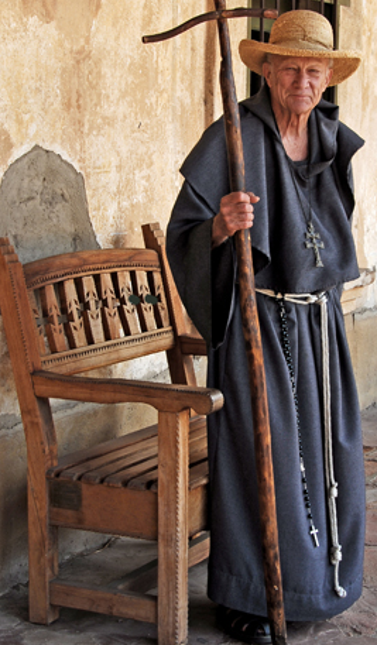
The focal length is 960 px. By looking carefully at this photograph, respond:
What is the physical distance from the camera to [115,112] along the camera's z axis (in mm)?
3863

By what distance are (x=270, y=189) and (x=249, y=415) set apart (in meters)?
0.72

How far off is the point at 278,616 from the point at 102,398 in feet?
2.74

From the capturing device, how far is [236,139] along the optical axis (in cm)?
273

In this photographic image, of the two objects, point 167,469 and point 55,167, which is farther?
point 55,167

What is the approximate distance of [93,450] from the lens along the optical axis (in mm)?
3293

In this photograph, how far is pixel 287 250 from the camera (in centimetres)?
305

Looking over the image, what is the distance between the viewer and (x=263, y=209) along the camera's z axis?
296 cm

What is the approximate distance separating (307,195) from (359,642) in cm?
143

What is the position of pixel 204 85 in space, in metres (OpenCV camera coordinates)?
(0.07, -1.09, 4.42)

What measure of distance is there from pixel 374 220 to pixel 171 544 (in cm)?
381

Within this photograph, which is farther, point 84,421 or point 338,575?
point 84,421

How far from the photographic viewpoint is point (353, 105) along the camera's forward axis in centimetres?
577

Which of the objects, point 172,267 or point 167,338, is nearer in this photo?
point 172,267

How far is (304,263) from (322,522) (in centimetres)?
84

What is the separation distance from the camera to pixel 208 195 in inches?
116

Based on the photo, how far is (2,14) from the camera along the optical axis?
3272 millimetres

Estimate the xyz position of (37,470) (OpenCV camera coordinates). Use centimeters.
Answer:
(-48, 47, 308)

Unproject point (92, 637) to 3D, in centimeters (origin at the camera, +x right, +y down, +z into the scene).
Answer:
(-30, 99, 306)

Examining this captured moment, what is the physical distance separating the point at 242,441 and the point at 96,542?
117 cm

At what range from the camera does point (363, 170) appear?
6.05 meters
